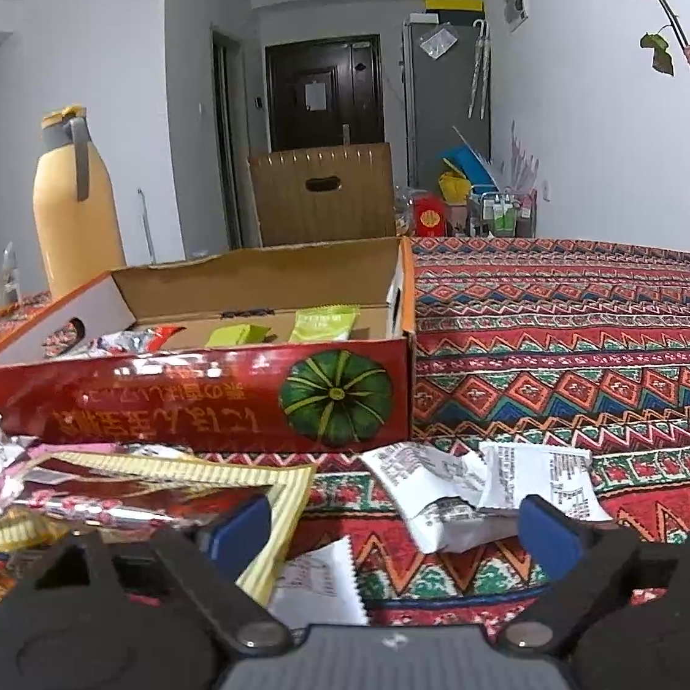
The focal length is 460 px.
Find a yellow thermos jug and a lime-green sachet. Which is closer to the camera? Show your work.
Yellow thermos jug: pixel (76, 222), depth ≈ 51.0 cm
Lime-green sachet: pixel (332, 322), depth ≈ 35.7 cm
Comparison: 35.7 < 51.0
Closer: lime-green sachet
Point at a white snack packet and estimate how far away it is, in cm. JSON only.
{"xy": [315, 588], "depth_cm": 15.0}
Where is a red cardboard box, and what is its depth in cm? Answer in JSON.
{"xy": [278, 394], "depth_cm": 22.9}
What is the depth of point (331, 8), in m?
3.328
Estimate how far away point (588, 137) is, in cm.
123.5
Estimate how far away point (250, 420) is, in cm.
23.9
